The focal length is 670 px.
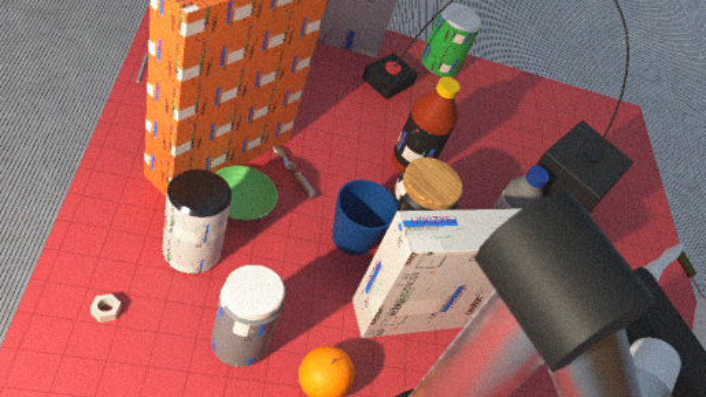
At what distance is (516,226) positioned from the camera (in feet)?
1.299

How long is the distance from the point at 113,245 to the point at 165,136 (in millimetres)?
143

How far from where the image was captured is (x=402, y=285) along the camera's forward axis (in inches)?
28.93

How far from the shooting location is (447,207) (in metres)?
0.854

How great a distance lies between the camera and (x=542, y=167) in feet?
2.958

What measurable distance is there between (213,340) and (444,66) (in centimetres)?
64.7

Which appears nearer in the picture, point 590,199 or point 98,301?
point 98,301

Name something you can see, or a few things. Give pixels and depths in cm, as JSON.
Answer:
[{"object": "jar", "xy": [247, 315], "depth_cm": 67.7}, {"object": "bowl", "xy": [248, 192], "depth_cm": 91.8}, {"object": "bottle", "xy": [428, 125], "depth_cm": 93.5}]

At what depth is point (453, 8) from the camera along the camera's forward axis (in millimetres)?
1134

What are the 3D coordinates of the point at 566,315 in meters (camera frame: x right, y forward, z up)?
(0.123, 0.370, -0.067)

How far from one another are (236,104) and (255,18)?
0.126 m

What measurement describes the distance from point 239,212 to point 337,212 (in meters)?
0.133

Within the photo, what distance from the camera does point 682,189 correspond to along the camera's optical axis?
2662mm

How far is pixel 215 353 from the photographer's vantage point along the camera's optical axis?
2.495 feet

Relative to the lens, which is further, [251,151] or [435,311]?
[251,151]

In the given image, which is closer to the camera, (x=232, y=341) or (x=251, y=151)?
(x=232, y=341)

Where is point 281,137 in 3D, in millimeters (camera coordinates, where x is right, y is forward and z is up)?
(-98, 977, 86)

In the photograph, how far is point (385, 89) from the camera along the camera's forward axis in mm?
1101
